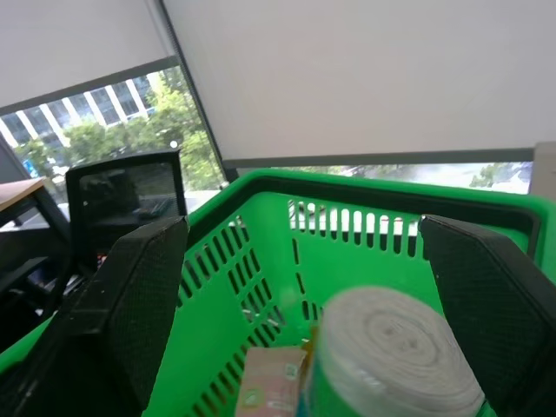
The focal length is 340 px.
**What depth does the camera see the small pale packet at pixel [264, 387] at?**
around 323 mm

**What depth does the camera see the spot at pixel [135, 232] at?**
around 86 mm

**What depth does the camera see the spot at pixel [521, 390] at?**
around 63 mm

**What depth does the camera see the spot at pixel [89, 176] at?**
around 1048 mm

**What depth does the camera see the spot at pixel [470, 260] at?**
around 78 mm

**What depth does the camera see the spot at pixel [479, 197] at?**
around 249 mm

